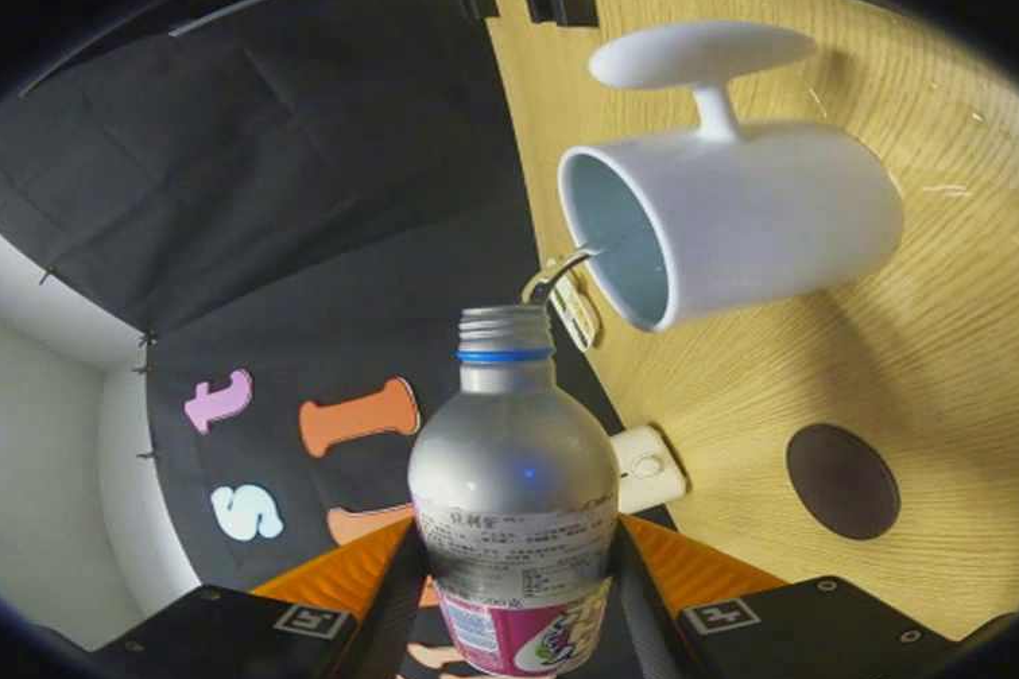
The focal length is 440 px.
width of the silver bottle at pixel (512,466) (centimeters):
5
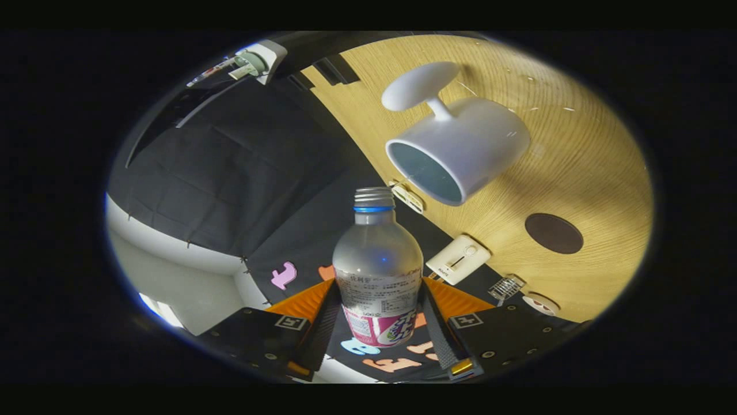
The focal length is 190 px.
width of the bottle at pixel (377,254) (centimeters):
6
